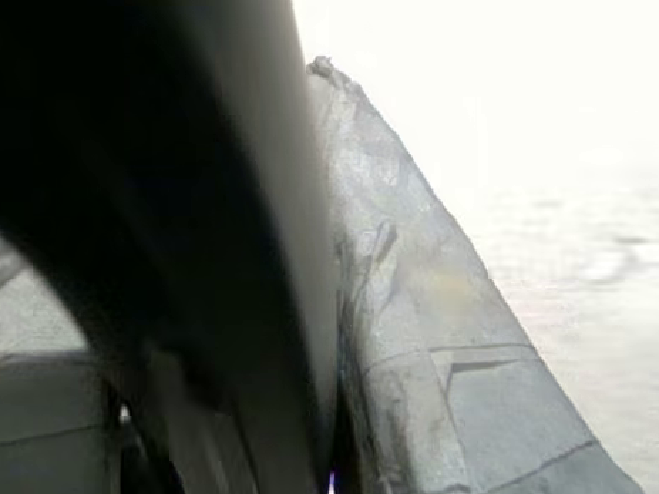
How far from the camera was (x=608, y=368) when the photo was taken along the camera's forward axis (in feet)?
1.188

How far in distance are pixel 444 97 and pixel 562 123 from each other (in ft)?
0.165

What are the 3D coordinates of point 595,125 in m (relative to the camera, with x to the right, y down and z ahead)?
(0.111, -0.053, 0.419)

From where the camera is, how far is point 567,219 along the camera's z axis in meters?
0.394

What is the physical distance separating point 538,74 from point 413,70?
0.055 metres

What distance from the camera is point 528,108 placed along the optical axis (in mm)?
424

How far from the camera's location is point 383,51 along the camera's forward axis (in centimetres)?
44.1

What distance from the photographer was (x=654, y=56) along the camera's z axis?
43.8 cm

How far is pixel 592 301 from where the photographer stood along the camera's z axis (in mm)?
376

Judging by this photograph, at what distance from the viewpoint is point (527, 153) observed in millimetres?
412

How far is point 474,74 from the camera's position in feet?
1.422

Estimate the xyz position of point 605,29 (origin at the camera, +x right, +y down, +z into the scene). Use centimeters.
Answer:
(12.5, -10.2, 44.8)

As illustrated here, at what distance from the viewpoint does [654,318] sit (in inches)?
14.68

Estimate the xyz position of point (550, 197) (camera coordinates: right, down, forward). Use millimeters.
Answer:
(87, -22, 400)
